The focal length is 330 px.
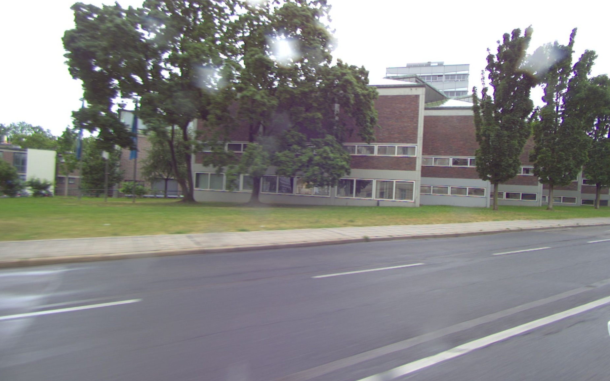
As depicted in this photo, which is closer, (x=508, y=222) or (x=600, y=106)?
(x=508, y=222)

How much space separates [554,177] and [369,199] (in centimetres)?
1821

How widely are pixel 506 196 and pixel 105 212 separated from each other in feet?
133

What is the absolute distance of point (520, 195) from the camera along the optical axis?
124 feet

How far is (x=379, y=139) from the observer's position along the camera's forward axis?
91.5 feet

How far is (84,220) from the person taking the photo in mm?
10677

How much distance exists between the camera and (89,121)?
65.3 feet

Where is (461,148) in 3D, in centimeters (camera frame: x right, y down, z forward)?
(1578, -412, 3274)

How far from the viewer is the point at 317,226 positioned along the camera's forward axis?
12485 mm

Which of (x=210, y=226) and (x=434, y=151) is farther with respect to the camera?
(x=434, y=151)

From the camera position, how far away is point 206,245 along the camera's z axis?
8.52 metres

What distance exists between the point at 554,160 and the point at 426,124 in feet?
39.1

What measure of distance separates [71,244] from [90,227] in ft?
6.79

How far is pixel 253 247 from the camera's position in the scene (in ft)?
30.0

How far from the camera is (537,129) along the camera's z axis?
31.4 meters

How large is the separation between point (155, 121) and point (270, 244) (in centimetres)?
1299

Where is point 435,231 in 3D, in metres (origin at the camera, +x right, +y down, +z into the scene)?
(5.20, 1.55, 12.85)

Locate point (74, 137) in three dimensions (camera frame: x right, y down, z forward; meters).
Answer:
(-21.43, -4.69, 30.53)

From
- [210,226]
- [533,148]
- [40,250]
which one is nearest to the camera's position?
[40,250]

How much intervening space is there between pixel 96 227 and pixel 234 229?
4103mm

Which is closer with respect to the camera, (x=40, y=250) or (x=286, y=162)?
(x=40, y=250)

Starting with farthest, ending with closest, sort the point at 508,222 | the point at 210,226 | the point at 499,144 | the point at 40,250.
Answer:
the point at 499,144 → the point at 508,222 → the point at 210,226 → the point at 40,250

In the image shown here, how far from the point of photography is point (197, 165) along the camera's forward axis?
3242 centimetres
